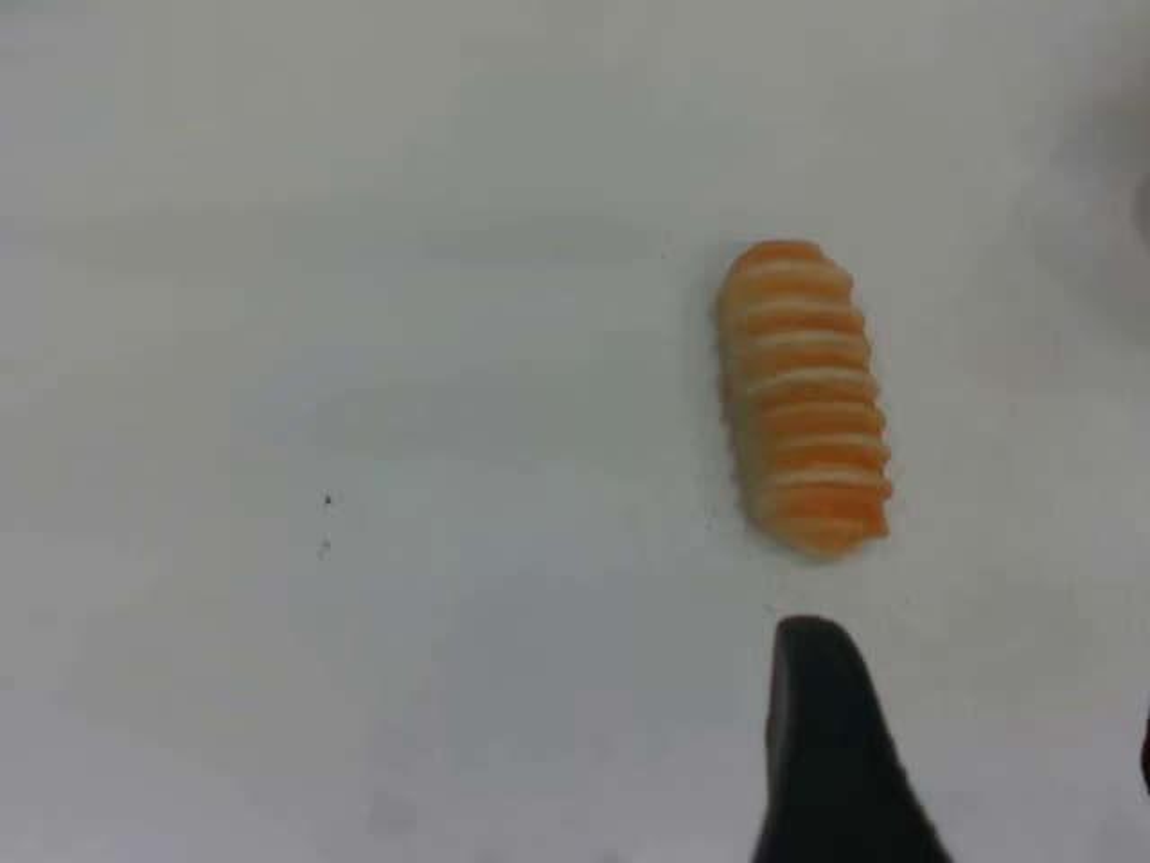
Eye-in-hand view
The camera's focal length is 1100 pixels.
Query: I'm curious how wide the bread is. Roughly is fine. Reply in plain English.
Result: Roughly 7 cm.
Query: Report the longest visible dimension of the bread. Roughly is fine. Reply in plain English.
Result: Approximately 15 cm.
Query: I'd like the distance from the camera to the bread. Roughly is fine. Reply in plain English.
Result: Close to 46 cm.
